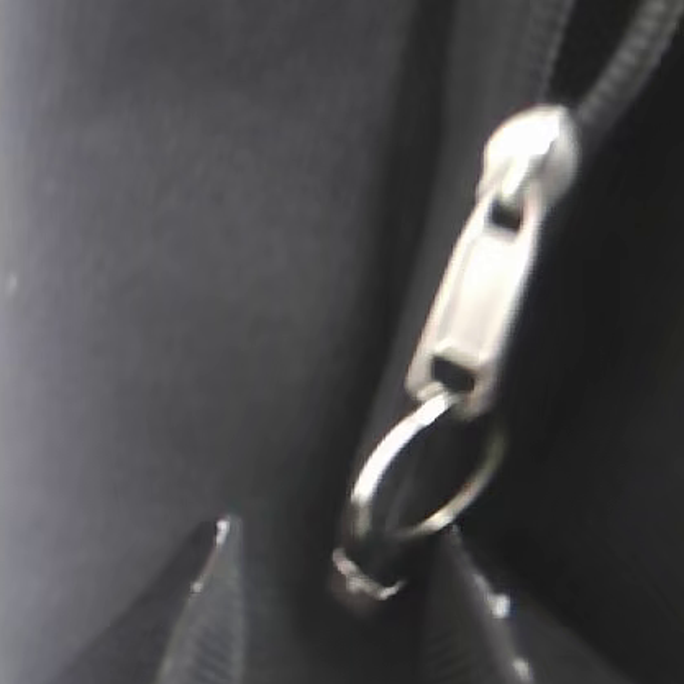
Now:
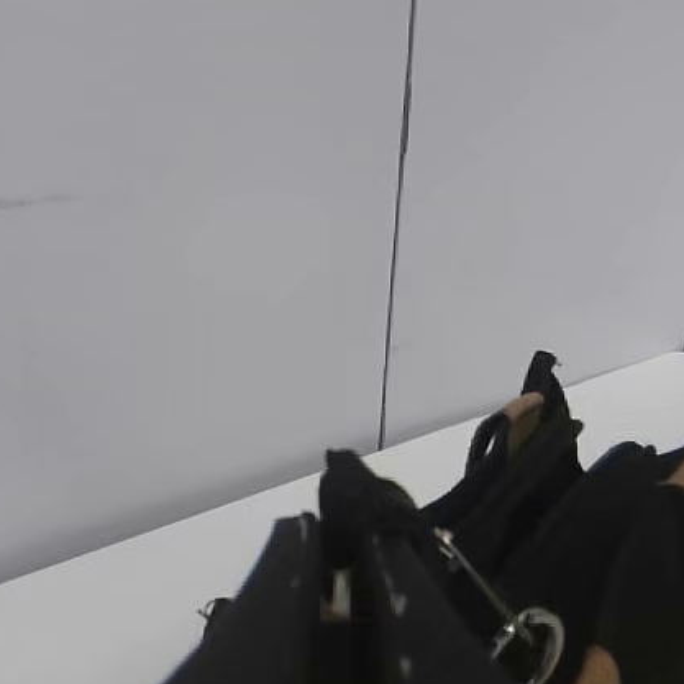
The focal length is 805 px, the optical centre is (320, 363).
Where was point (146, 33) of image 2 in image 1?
out of view
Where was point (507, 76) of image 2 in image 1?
out of view
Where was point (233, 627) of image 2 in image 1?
on the gripper
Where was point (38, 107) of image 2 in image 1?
out of view
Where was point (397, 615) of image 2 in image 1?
on the gripper
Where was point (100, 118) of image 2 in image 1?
out of view
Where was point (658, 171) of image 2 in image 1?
out of view
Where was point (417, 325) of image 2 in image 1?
out of view
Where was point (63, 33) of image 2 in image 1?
out of view
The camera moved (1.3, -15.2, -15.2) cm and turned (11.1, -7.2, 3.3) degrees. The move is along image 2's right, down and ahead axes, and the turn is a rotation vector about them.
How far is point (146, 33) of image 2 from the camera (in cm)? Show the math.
Same point in image 1: out of view, so can't triangulate
Estimated depth ~ 44.5 cm
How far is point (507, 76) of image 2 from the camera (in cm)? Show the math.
Same point in image 1: out of view, so can't triangulate
Estimated depth ~ 60.0 cm
